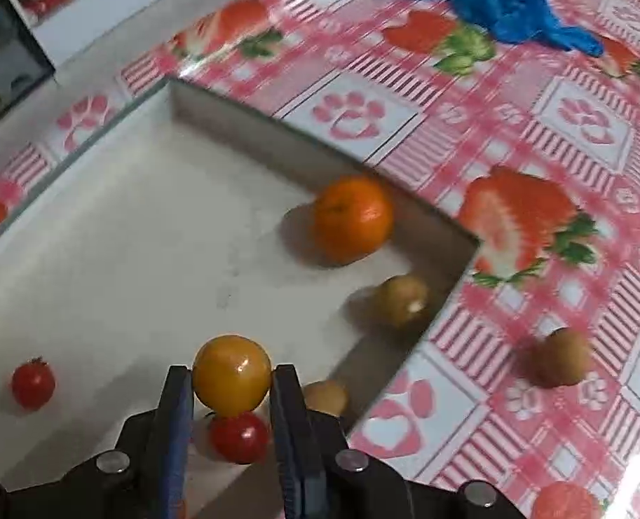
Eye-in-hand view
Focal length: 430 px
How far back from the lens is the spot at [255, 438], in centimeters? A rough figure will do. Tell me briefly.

The camera sees the spot at [255, 438] at a depth of 16 centimeters.

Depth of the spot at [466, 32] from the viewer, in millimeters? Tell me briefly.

The spot at [466, 32] appears at a camera distance of 305 millimeters.

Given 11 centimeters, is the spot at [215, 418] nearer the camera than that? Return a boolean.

false

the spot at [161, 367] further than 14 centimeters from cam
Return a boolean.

true

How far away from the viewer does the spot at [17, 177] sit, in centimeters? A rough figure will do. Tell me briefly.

The spot at [17, 177] lies at roughly 22 centimeters from the camera.

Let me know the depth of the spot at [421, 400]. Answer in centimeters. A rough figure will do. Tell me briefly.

Looking through the camera, the spot at [421, 400] is about 18 centimeters away.

